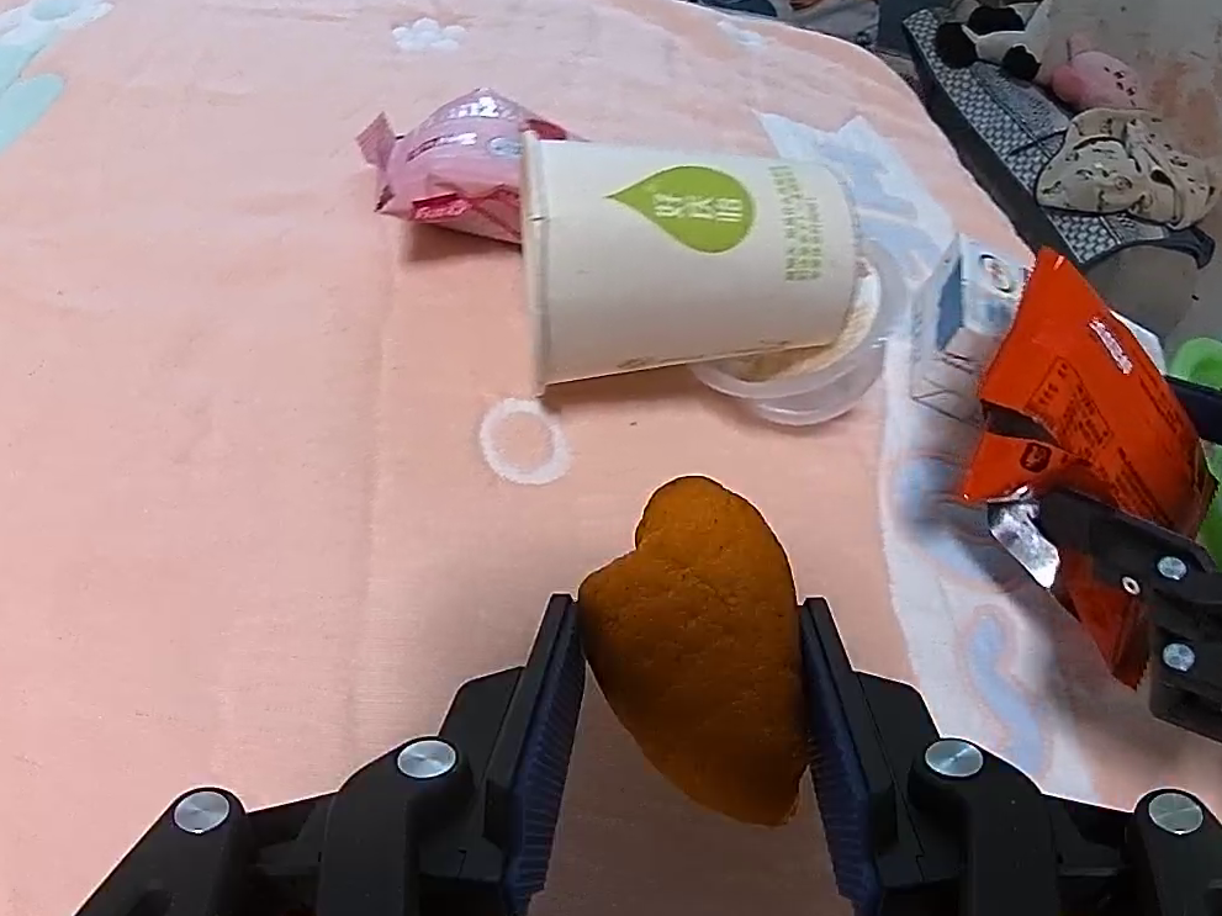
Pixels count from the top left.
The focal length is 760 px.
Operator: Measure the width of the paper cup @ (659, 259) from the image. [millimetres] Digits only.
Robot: 52
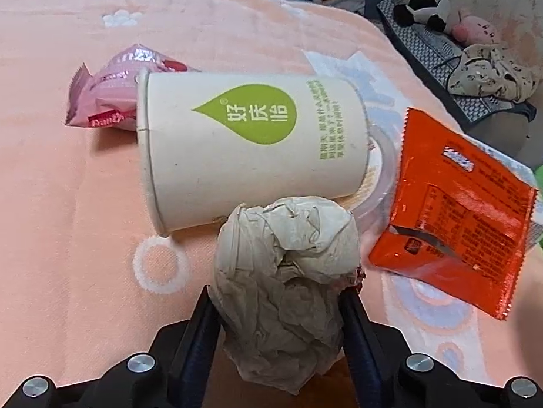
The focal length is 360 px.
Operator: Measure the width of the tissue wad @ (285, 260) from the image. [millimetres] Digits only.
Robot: 38
